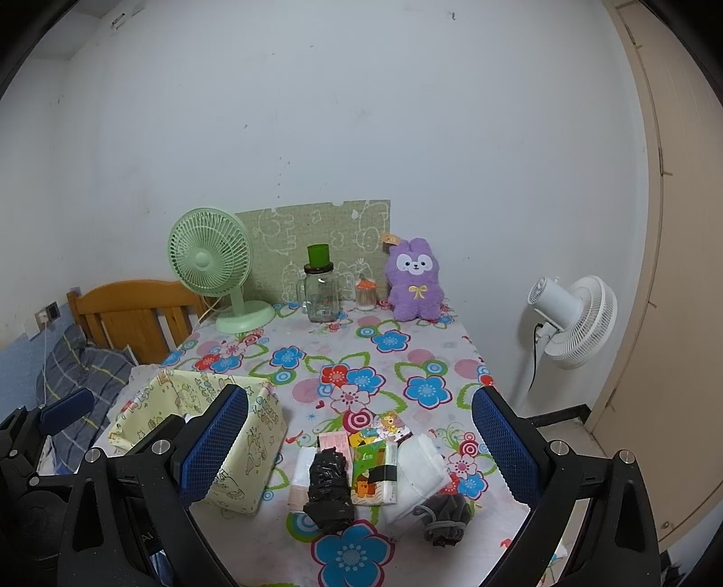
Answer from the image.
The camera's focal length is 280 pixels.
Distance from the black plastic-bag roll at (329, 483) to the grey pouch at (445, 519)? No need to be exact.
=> 132 mm
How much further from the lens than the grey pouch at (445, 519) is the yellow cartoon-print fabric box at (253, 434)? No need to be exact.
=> Approximately 65 mm.
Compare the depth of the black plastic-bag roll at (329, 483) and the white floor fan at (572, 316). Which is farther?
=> Farther: the white floor fan
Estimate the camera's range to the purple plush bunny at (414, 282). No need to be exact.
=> Its depth is about 662 mm.
